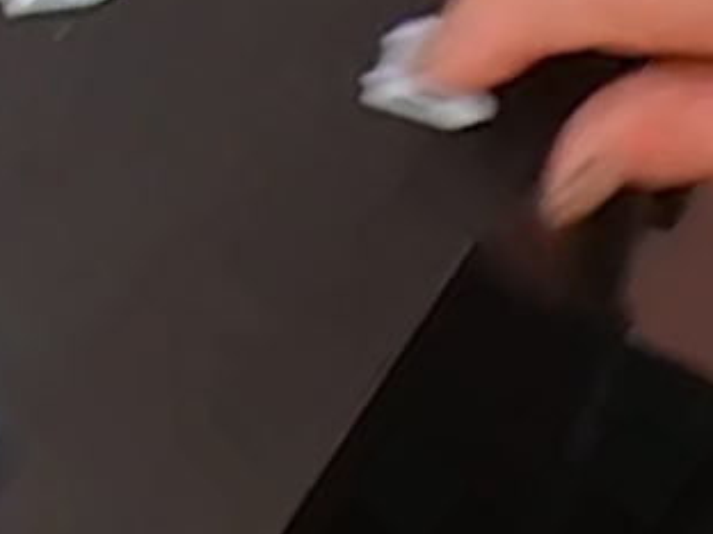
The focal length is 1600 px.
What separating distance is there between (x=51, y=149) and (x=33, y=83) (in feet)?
0.082

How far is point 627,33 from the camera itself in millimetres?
271

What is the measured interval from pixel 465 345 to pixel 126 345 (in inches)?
4.91

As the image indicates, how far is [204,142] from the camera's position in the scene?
59.1cm

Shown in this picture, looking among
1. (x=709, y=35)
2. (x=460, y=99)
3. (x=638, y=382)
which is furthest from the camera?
(x=638, y=382)

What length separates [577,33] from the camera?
0.905 feet

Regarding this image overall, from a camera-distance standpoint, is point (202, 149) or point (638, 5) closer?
point (638, 5)

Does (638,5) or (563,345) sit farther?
(563,345)

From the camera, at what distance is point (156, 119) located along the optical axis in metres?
0.591

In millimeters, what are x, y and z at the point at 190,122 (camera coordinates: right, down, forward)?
(-61, -54, 591)

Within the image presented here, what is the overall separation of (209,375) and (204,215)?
0.193 ft

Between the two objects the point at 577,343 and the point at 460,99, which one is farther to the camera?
the point at 577,343

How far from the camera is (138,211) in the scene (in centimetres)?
59.4

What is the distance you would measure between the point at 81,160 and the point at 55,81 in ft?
0.100

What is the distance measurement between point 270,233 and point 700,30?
335 mm

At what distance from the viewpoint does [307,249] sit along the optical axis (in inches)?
23.20

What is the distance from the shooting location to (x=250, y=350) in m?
0.589

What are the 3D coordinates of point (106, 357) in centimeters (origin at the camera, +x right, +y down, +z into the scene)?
(-9.1, 3.3, 58.8)

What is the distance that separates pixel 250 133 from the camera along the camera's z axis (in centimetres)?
58.8

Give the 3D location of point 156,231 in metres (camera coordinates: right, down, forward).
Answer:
(-0.074, -0.013, 0.594)

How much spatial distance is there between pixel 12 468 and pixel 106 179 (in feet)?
1.046

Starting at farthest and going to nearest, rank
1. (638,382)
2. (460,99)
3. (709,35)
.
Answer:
(638,382) → (460,99) → (709,35)

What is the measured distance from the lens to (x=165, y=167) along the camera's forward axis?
23.31 inches
